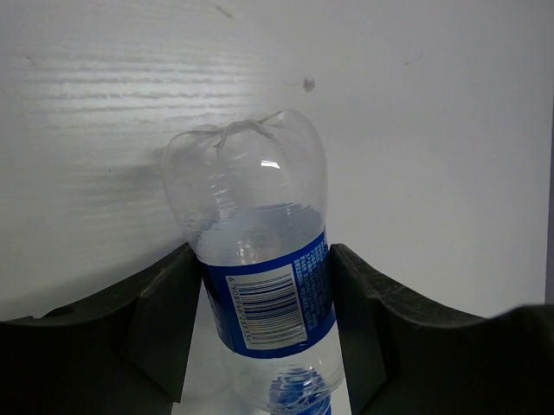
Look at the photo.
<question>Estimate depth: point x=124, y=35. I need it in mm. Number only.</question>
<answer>150</answer>
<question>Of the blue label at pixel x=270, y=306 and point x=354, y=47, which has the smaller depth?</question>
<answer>blue label at pixel x=270, y=306</answer>
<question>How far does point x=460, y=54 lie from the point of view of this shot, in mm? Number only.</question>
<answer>302</answer>
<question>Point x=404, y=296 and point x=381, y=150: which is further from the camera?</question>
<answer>point x=381, y=150</answer>
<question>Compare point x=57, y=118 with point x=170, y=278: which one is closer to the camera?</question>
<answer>point x=170, y=278</answer>
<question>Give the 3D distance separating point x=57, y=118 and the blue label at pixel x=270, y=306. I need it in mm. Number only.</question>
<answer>116</answer>
